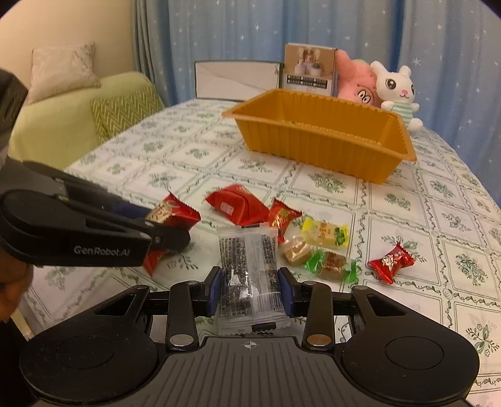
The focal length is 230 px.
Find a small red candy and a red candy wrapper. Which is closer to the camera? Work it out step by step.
Small red candy: at (387, 266), depth ≈ 17.0 cm
Red candy wrapper: at (234, 201), depth ≈ 22.4 cm
Comparison: 17.0 < 22.4
Answer: small red candy
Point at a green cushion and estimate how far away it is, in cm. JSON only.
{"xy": [115, 115], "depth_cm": 101.4}
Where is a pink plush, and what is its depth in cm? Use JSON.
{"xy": [357, 78], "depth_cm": 48.9}
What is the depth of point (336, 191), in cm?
27.6
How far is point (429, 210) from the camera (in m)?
0.247
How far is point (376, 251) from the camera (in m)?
0.199
